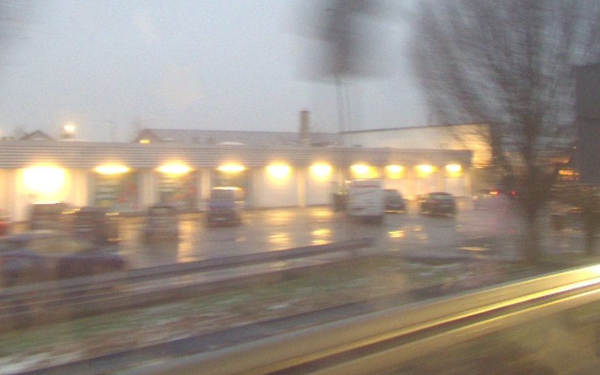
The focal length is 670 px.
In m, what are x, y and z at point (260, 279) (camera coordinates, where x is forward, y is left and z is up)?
(18.78, 1.15, -2.46)

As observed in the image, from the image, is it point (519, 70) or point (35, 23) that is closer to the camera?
point (35, 23)

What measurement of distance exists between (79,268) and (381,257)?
434 inches

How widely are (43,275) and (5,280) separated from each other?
94cm

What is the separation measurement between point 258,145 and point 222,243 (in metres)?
24.8

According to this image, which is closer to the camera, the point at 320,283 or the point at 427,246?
the point at 320,283

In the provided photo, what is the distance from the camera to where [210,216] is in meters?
34.9

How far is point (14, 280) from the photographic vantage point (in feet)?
48.3

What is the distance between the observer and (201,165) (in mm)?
47702

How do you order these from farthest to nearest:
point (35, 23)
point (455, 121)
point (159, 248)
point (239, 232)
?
point (239, 232) > point (159, 248) > point (455, 121) > point (35, 23)

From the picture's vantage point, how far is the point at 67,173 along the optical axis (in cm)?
4033

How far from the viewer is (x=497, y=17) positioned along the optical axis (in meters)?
11.7

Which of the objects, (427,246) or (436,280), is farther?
(427,246)

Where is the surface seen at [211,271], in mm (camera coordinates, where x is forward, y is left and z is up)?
(19261, 2572, -2317)

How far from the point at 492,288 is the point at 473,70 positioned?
8.74m

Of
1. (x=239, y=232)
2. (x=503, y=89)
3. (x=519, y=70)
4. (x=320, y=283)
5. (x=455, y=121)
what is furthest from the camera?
(x=239, y=232)

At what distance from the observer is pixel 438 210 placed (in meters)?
42.9

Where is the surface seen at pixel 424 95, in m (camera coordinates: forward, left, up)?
(13.63, -2.39, 1.73)

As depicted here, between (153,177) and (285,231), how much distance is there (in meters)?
15.8

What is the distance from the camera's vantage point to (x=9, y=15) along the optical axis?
5.42 meters

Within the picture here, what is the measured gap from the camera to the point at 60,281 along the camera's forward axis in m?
14.0

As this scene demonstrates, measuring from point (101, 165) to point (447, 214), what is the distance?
21532 millimetres

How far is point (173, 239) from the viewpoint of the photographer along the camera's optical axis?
2796 centimetres
